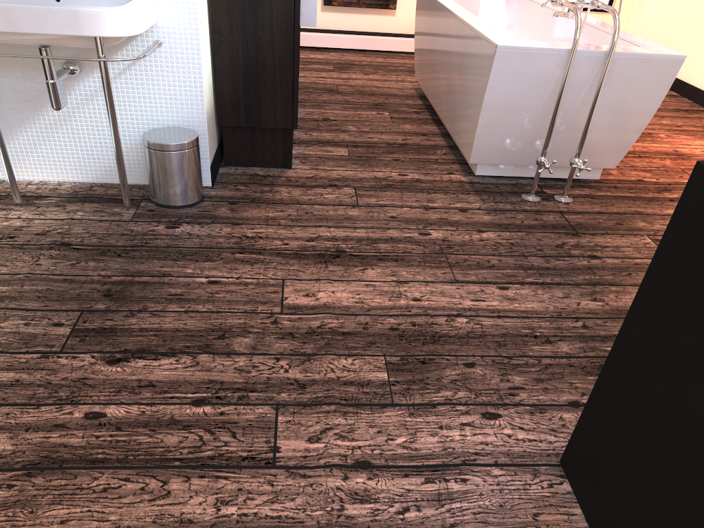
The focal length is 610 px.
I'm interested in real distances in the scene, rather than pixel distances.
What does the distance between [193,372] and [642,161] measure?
2.84 metres

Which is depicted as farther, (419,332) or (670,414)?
(419,332)

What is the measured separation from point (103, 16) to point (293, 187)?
104 centimetres

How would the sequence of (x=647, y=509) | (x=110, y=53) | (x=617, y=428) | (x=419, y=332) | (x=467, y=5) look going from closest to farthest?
(x=647, y=509) → (x=617, y=428) → (x=419, y=332) → (x=110, y=53) → (x=467, y=5)

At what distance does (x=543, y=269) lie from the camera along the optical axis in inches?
89.2

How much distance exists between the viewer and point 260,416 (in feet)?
5.04

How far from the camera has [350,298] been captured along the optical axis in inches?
79.4

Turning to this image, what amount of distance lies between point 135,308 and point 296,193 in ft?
3.44

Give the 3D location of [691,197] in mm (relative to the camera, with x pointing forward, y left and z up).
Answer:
(998, -556, 149)

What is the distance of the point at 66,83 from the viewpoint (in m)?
2.42

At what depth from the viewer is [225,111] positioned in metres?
2.77

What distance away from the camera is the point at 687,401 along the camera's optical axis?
1.00 meters

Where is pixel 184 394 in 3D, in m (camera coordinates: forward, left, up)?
(1.58, 0.44, -0.28)

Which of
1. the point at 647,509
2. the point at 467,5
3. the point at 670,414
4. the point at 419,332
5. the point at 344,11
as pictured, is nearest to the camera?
the point at 670,414

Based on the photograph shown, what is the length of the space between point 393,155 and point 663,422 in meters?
2.37

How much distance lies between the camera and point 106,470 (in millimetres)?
1370

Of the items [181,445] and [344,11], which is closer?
[181,445]

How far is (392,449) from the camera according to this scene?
148 centimetres

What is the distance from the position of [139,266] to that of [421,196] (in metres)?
1.30

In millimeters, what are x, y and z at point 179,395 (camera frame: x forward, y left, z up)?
(1581, 449, -278)

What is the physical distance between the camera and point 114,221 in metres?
2.37

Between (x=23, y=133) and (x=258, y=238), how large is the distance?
44.0 inches

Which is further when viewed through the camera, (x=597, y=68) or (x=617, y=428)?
(x=597, y=68)
